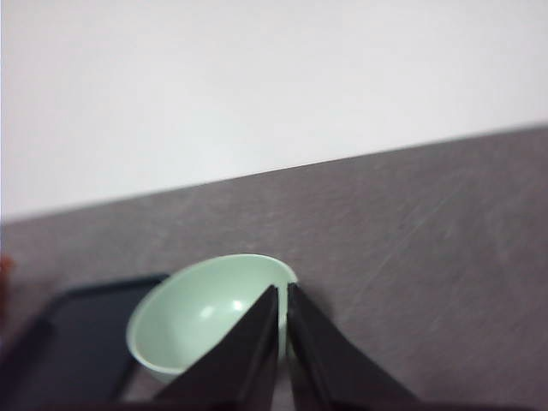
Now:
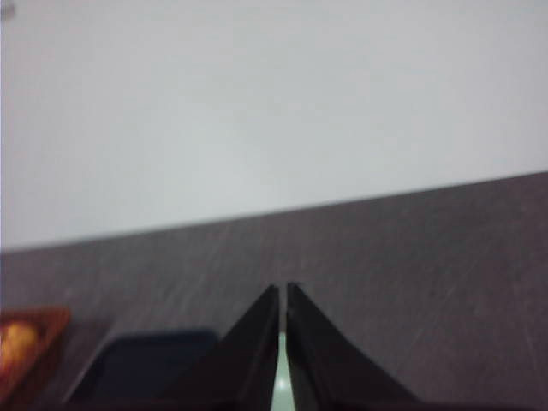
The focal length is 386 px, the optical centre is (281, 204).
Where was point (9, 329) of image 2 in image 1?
out of view
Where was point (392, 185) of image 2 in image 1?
[363, 145]
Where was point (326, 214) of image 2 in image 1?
[296, 175]
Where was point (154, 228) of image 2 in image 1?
[117, 199]
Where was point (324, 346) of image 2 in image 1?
on the gripper
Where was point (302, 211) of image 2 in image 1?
[272, 175]
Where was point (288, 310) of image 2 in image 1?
on the gripper
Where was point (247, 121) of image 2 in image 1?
[213, 78]
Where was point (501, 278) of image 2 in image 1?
[472, 209]
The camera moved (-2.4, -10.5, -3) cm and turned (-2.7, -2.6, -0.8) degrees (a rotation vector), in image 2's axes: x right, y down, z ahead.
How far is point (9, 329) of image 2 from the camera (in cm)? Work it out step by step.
Match in image 1: out of view, so can't triangulate
Estimated depth ≈ 48.4 cm
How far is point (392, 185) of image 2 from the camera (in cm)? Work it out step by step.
Match in image 1: (363, 145)
Lens distortion: small
With the camera's turn undone = (363, 145) rotated by (2.7, 2.6, 0.8) degrees = (383, 127)
Shift in y = 127 - 185 = -58 px
Pixels from centre = 127 - 204 = -77 px
Depth = (focal length · move down - pixels from centre · move ahead) / shift = (386 · (-10.5) - (-77) · (-3)) / (-58) = (-4053 - 231) / (-58) = -4284 / (-58) = 73.9 cm
